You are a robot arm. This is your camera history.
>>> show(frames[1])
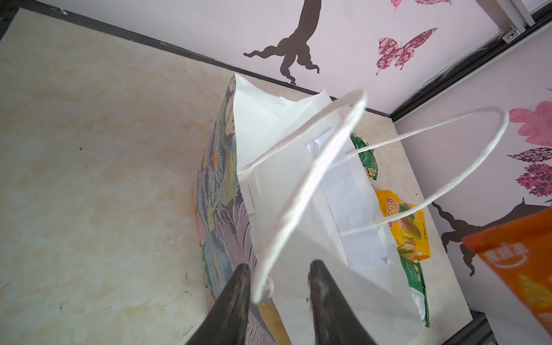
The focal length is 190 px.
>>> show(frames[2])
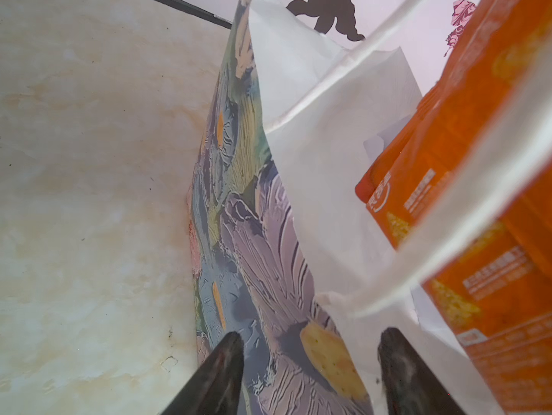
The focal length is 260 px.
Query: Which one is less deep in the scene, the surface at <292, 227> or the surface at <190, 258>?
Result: the surface at <292, 227>
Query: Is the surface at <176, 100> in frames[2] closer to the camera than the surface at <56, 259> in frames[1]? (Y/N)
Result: N
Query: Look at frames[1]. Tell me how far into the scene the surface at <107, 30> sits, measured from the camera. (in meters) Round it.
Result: around 0.41m
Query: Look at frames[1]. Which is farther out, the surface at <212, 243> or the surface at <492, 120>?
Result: the surface at <492, 120>
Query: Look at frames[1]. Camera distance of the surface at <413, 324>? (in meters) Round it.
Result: around 0.15m
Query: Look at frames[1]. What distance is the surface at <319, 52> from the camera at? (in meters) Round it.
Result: around 0.58m
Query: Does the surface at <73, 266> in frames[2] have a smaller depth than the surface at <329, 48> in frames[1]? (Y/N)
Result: Y
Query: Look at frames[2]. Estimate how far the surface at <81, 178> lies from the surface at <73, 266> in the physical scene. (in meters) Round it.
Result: around 0.09m
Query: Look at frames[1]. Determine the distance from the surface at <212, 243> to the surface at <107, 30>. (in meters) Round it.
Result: around 0.50m
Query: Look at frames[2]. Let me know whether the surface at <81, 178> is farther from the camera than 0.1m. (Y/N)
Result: Y
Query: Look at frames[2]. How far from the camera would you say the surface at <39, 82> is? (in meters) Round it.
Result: around 0.33m
